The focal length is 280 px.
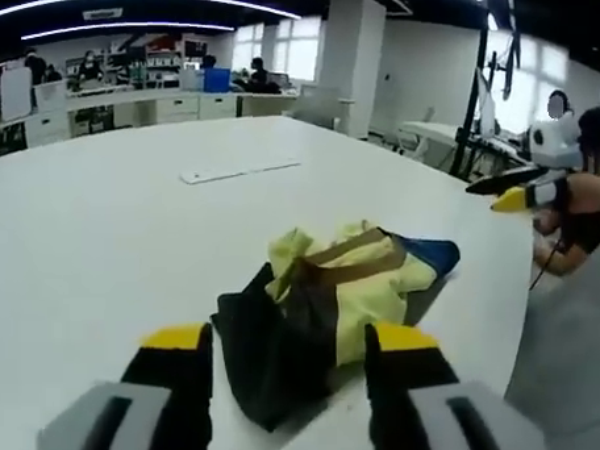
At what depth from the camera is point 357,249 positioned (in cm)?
27.6

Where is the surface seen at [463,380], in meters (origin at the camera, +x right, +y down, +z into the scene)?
(0.161, 0.154, 0.204)

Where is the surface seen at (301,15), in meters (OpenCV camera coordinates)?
(0.109, -4.692, 4.931)

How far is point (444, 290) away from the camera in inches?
12.75

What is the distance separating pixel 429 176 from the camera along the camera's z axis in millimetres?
761

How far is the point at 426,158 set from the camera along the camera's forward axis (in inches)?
91.49

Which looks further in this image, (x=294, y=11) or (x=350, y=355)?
(x=294, y=11)

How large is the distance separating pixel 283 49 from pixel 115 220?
6567 mm

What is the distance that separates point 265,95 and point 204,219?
2.640 meters

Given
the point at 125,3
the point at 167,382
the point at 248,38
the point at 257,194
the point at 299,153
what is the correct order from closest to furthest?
1. the point at 167,382
2. the point at 257,194
3. the point at 299,153
4. the point at 125,3
5. the point at 248,38

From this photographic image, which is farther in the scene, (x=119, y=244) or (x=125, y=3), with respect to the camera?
(x=125, y=3)

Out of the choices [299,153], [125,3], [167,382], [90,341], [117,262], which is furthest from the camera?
[125,3]

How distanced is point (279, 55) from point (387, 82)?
2.651 metres

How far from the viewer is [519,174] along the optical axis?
30.9cm

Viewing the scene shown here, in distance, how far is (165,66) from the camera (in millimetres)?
4792

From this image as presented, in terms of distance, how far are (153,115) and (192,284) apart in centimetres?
236.1

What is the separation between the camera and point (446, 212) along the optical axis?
0.542 m

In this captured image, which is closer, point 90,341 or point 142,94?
point 90,341

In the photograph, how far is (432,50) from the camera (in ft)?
12.748

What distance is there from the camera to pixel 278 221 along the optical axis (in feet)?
1.383

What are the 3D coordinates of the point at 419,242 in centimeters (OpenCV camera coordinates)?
(15.7, 2.5, 34.2)

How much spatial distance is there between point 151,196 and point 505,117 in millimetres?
5017

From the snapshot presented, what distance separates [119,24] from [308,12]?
14.109 ft
